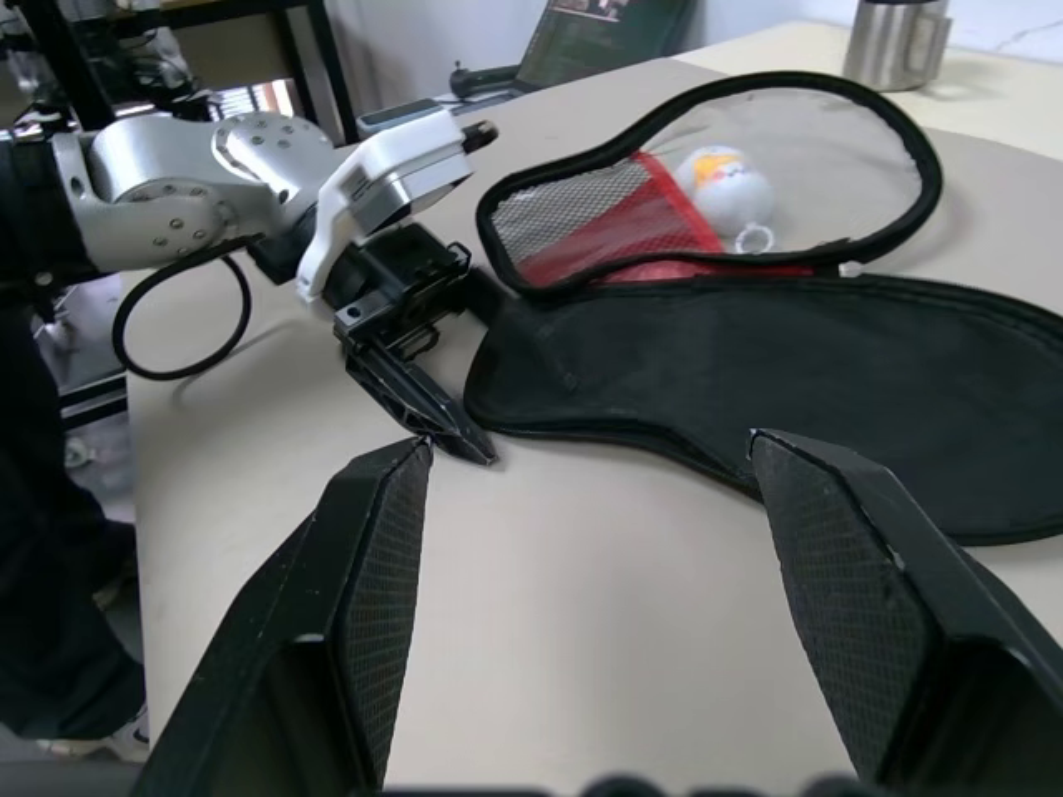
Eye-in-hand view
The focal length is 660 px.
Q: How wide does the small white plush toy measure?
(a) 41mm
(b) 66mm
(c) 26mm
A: a
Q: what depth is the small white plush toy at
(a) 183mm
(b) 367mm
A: b
